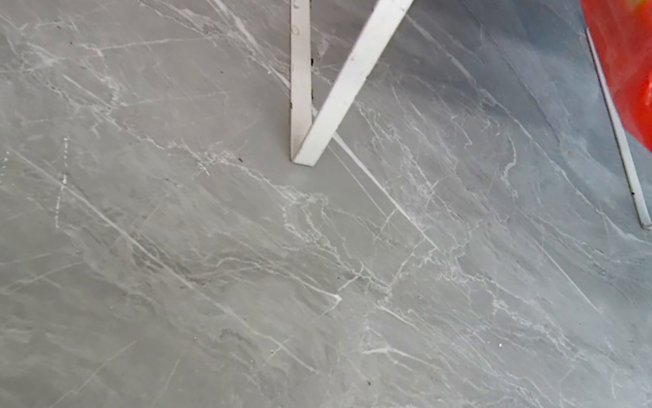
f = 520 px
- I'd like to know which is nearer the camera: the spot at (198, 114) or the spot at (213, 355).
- The spot at (213, 355).
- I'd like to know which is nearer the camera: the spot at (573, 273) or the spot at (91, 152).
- The spot at (91, 152).
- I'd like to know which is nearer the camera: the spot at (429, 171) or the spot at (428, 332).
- The spot at (428, 332).
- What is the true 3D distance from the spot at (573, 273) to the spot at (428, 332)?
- 4.9 inches.
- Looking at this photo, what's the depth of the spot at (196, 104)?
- 11.5 inches.
